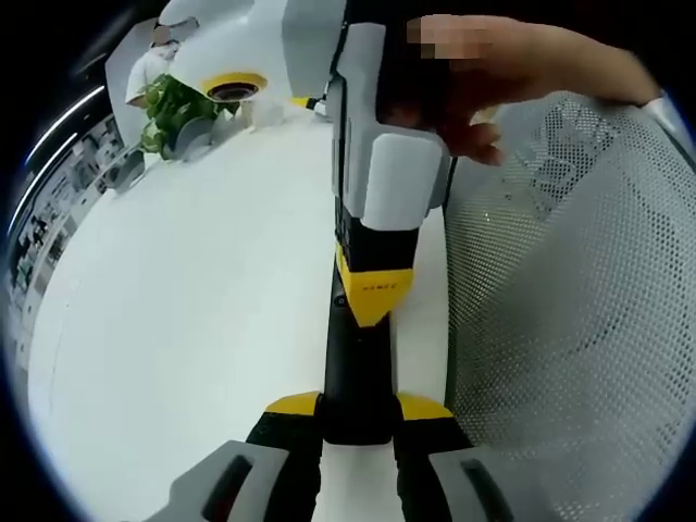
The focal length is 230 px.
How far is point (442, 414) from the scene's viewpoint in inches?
3.07

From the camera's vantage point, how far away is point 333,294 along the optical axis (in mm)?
144

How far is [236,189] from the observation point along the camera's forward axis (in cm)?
24.7

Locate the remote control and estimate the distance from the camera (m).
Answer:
(353,359), 0.120 m

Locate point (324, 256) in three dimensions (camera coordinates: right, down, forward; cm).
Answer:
(-2.8, -1.7, 18.1)

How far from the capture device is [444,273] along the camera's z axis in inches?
6.54

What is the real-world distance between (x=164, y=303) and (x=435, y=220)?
0.266 m

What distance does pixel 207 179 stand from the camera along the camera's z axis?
27.4 centimetres

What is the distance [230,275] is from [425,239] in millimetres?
168

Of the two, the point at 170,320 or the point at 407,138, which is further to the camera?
the point at 170,320

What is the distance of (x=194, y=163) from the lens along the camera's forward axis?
1.067 ft

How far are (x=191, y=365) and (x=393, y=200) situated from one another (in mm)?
171

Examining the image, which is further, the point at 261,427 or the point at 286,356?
the point at 286,356

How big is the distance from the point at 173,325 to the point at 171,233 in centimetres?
13.8

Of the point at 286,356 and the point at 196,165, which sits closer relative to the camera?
the point at 286,356

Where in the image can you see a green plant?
[174,109]

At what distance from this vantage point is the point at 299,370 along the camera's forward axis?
13.1 cm

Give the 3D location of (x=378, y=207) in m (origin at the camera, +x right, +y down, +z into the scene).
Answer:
(0.006, -0.022, 0.068)

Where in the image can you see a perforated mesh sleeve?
[576,326]

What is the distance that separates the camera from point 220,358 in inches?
5.22
